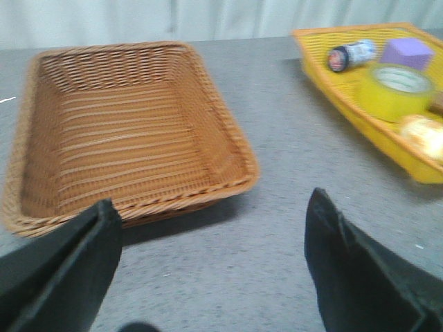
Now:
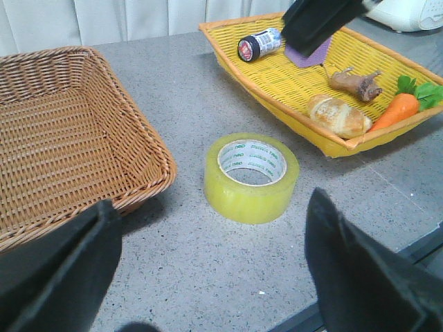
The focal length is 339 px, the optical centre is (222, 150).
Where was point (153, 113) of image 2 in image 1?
[235, 112]
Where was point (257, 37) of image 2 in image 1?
[350, 47]
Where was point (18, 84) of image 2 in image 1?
[118, 72]
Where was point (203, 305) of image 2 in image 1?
[269, 312]
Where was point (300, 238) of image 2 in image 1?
hidden
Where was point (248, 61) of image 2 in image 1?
[338, 71]
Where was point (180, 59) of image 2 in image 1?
[265, 63]
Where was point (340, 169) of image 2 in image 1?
[430, 198]
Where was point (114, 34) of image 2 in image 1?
[206, 32]
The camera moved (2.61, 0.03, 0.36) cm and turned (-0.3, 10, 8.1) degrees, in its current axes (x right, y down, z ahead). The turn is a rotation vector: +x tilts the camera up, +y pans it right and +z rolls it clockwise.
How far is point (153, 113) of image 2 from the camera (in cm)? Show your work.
Same point in image 1: (235, 112)
Lens distortion: small
Corrected for the turn = (235, 112) rotated by (0.3, -10, -8.1) degrees = (170, 113)
Parallax in x = 170 - 153 = 17 px
Pixels from centre = 170 - 222 = -52 px
Depth = (focal length · move right - pixels from centre · move ahead) / parallax = (339 · 2.61 - (-52) · 0.36) / 17 = (884.79 - (-18.72)) / 17 = 903.51 / 17 = 53.1 cm
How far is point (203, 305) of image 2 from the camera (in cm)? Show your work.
Same point in image 1: (269, 312)
Lens distortion: small
Corrected for the turn = (269, 312) rotated by (0.3, -10, -8.1) degrees = (231, 304)
Parallax in x = 231 - 203 = 28 px
Pixels from centre = 231 - 222 = 9 px
Depth = (focal length · move right - pixels from centre · move ahead) / parallax = (339 · 2.61 - 9 · 0.36) / 28 = (884.79 - 3.24) / 28 = 881.55 / 28 = 31.5 cm
